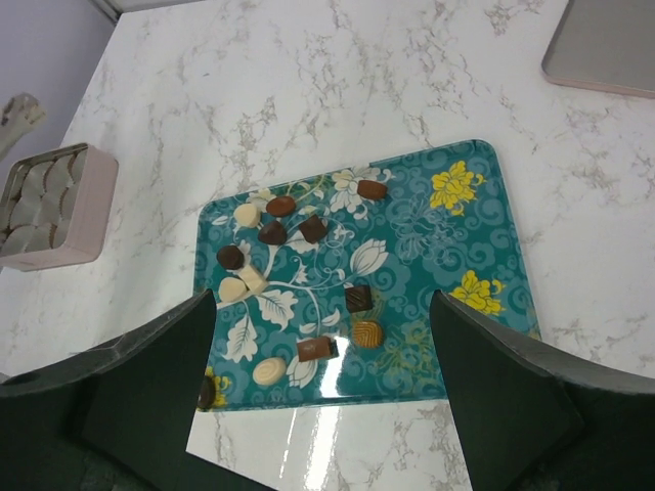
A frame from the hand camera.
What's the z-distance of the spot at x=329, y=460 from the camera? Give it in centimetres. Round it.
40 centimetres

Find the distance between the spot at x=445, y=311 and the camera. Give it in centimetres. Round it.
13 centimetres

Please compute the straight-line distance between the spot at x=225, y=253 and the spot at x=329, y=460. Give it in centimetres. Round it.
26 centimetres

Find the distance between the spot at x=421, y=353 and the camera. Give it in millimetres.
395 millimetres

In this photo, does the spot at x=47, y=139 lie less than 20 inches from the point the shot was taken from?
no

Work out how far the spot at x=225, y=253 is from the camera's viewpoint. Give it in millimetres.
492 millimetres

